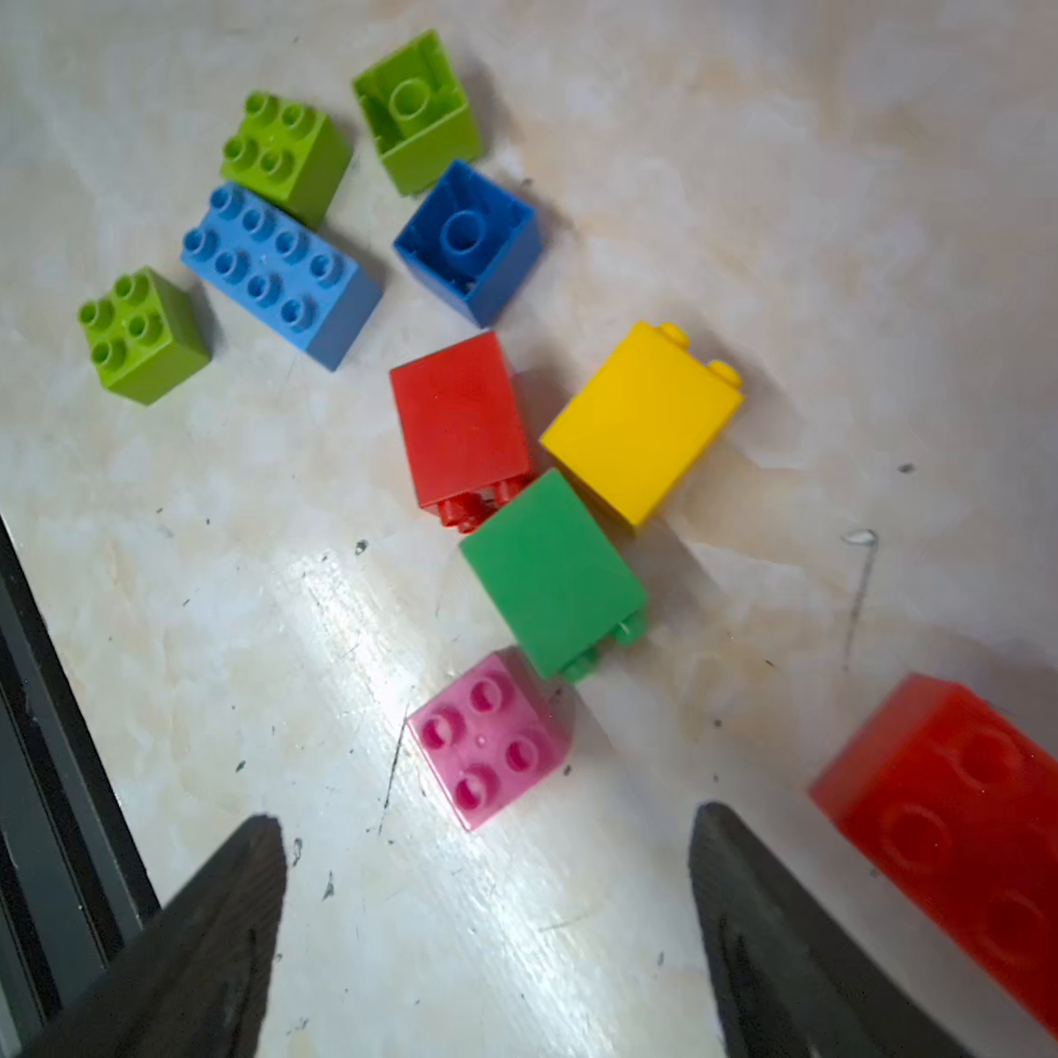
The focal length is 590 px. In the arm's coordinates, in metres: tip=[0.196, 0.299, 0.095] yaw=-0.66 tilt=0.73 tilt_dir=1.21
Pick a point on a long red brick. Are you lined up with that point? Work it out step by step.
Long red brick: at (1036, 843)
Spot straight below the gripper: (549, 777)
Error right in the picture ≈ 0.082 m
Error up in the picture ≈ 0.002 m
Picture right, in the arm's axes = (cos(yaw), sin(yaw)) = (cos(-0.66), sin(-0.66)) = (0.790, -0.613)
Picture up, in the arm's axes = (-sin(yaw), cos(yaw)) = (0.613, 0.790)
Move = error right × picture right + error up × picture up = 0.082 × (0.790, -0.613) + 0.002 × (0.613, 0.790) = (0.066, -0.049) m
Goal = tip + move = (0.196, 0.299) + (0.066, -0.049) = (0.262, 0.250) m
Distance to move = √(0.066² + (-0.049)²) = 0.082 m
Lined up (within 0.02 m)? 0.082 ≥ 0.02, so no
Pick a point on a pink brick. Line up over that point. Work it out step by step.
Pink brick: at (488, 733)
Spot straight below the gripper: (549, 777)
Error right in the picture ≈ -0.017 m
Error up in the picture ≈ 0.010 m
Picture right, in the arm's axes = (cos(yaw), sin(yaw)) = (cos(-0.66), sin(-0.66)) = (0.790, -0.613)
Picture up, in the arm's axes = (-sin(yaw), cos(yaw)) = (0.613, 0.790)
Move = error right × picture right + error up × picture up = -0.017 × (0.790, -0.613) + 0.010 × (0.613, 0.790) = (-0.007, 0.018) m
Goal = tip + move = (0.196, 0.299) + (-0.007, 0.018) = (0.189, 0.317) m
Distance to move = √((-0.007)² + 0.018²) = 0.019 m
Lined up before moving (within 0.02 m)? 0.019 < 0.02, so yes
